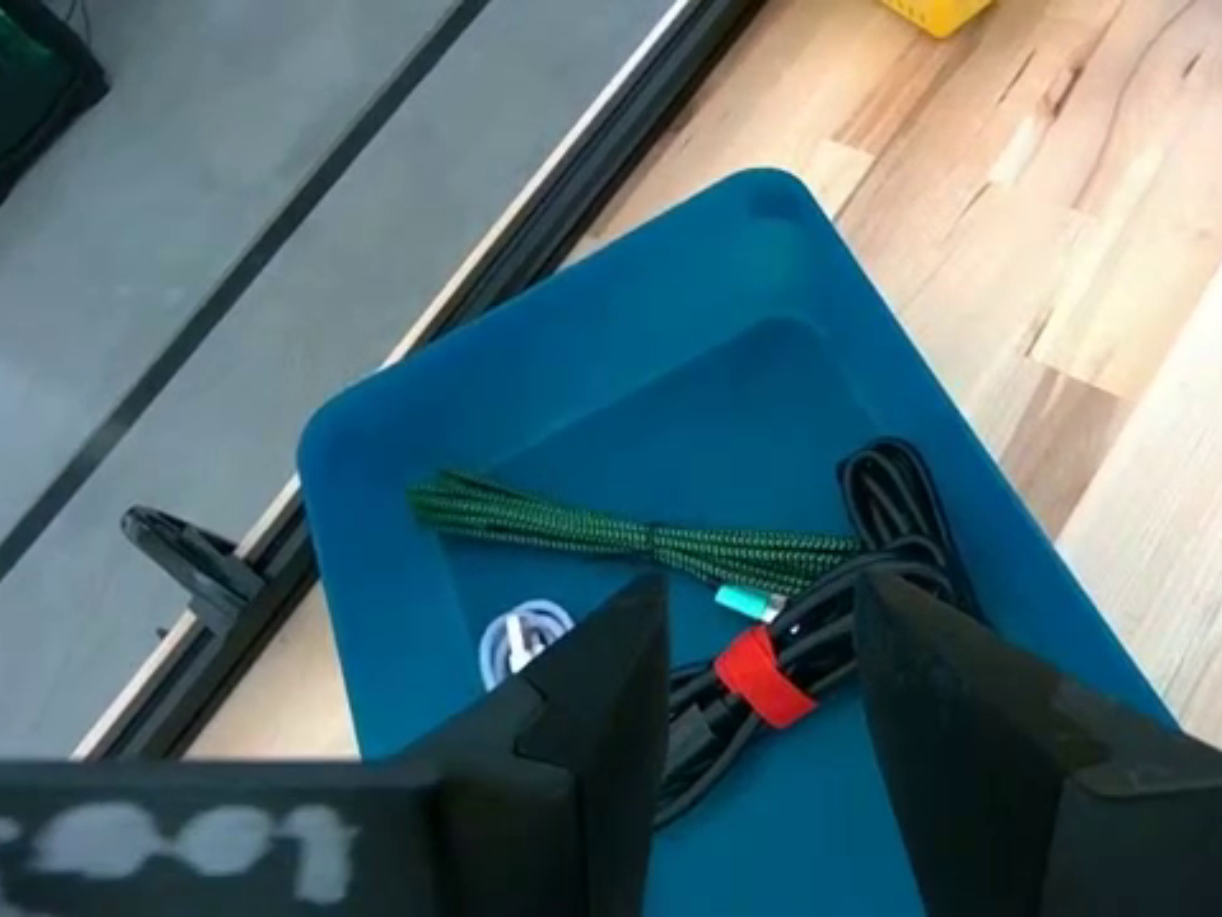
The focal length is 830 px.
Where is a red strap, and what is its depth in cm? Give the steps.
Position in the image: (744, 666)
Edges: (733, 639), (790, 724)
Span in pixels = √((790 - 733)² + (724 - 639)²) = 102 px
True span ≈ 3.0 cm
Distance = focal length × true span / span in pixels = 830 × 3.0 / 102 = 24.4 cm
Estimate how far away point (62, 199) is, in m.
1.96
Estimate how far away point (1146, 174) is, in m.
0.30
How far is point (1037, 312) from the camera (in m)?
0.29
